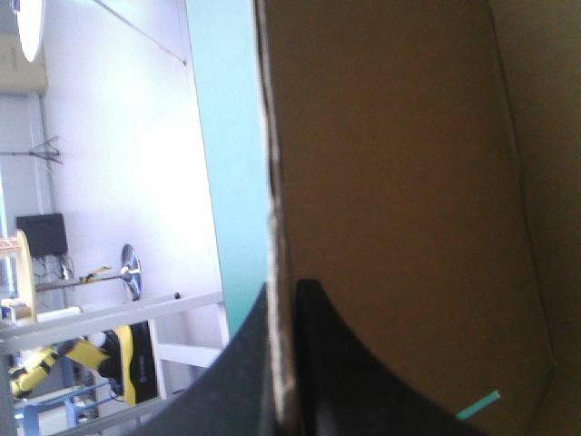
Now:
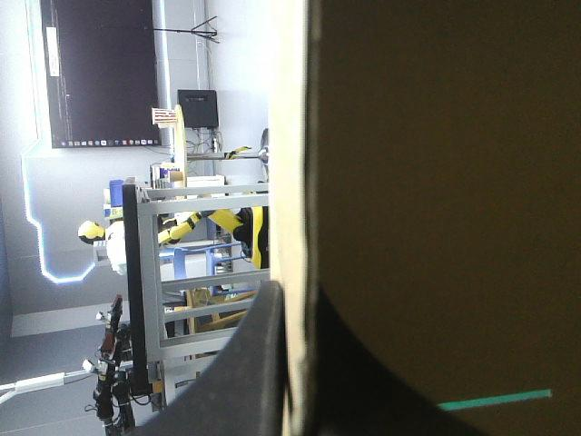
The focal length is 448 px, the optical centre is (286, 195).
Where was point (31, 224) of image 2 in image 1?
out of view
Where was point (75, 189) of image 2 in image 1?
out of view
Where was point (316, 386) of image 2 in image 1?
on the gripper
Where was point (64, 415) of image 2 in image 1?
out of view
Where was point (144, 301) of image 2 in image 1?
out of view
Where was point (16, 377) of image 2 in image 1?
out of view
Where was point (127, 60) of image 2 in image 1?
out of view
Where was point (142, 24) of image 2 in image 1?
out of view
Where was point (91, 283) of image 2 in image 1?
out of view
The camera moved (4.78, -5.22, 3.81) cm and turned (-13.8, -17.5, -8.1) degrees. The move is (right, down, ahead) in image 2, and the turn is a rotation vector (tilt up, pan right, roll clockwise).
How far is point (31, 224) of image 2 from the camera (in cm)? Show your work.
In image 1: out of view, so can't triangulate
Estimated depth ~ 537.9 cm
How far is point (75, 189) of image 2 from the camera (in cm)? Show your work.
In image 1: out of view, so can't triangulate
Estimated depth ~ 541.2 cm
